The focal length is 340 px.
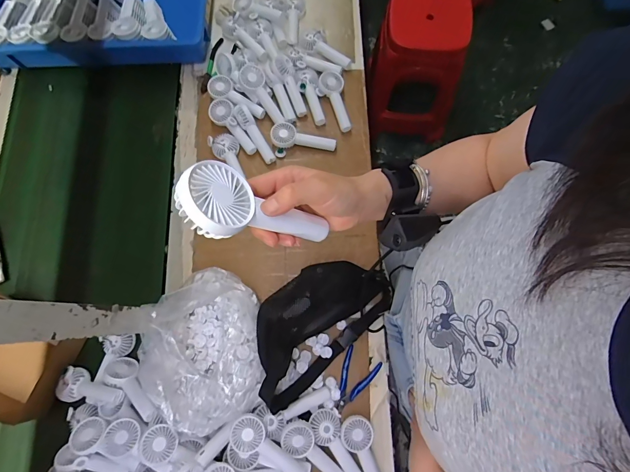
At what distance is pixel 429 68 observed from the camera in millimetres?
1134

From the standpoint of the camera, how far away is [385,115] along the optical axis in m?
1.370

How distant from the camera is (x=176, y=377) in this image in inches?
21.02

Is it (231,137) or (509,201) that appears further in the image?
(231,137)

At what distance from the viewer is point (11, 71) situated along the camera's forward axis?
2.680 feet

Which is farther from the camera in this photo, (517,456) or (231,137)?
(231,137)

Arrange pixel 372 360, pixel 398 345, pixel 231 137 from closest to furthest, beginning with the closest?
1. pixel 398 345
2. pixel 372 360
3. pixel 231 137

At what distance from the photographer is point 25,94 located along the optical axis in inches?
31.96

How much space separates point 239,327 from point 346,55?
2.118 ft

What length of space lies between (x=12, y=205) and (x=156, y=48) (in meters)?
0.484

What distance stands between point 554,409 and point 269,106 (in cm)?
72.4

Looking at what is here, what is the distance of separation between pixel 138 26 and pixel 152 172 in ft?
1.059

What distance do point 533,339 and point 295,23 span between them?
2.827ft

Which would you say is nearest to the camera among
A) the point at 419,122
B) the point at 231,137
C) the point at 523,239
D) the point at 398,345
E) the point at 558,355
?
the point at 558,355

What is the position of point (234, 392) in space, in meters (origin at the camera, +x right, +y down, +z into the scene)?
(-0.132, 0.257, 0.556)

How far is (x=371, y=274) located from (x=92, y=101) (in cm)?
79.7

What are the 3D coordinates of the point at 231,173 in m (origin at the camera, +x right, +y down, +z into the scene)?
(-0.066, -0.049, 0.268)

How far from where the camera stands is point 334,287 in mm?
621

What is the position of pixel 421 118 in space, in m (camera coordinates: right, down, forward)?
(0.431, -0.475, 1.373)

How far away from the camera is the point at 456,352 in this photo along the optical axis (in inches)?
10.05

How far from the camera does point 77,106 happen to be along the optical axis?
832 mm

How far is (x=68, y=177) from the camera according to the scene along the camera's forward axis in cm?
82.0

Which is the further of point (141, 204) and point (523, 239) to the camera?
point (141, 204)
